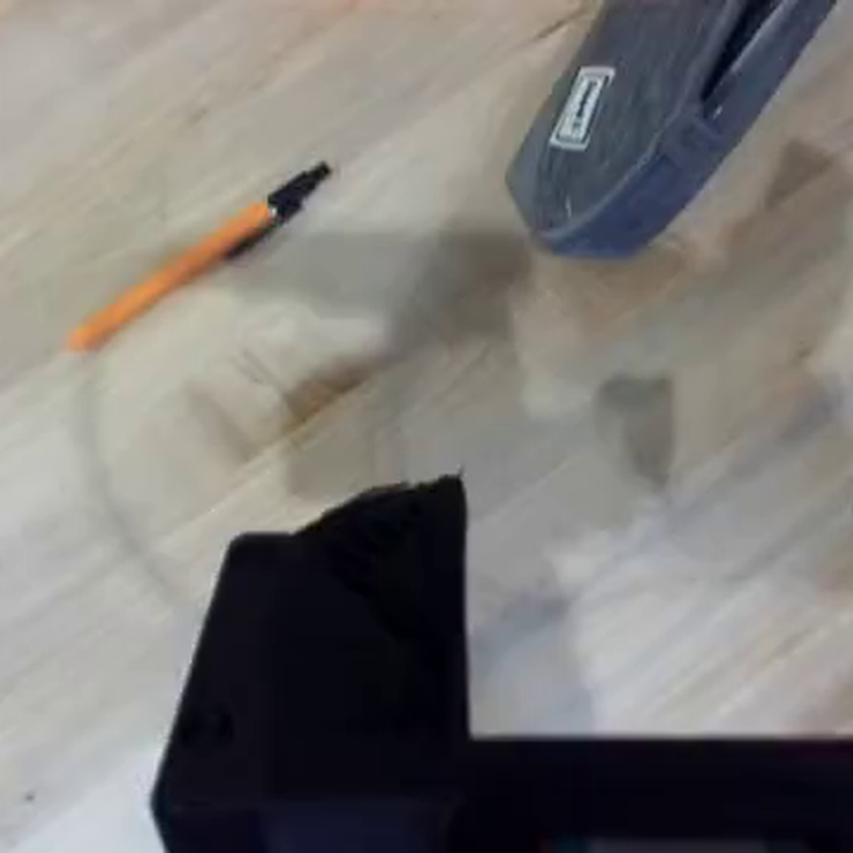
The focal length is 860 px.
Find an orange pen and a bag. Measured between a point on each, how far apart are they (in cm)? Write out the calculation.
Orange pen: at (181, 268), depth: about 40.6 cm
Bag: at (652, 107), depth: about 35.4 cm
Gap across the image: about 21.8 cm
Depth gap = 40.6 - 35.4 = 5.2 cm
Total distance = sqrt(gap across the image^2 + depth gap^2) = sqrt(21.8^2 + 5.2^2) = 22.4 cm
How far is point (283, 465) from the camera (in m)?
0.424
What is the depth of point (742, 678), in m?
0.473
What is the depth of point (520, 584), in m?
0.448
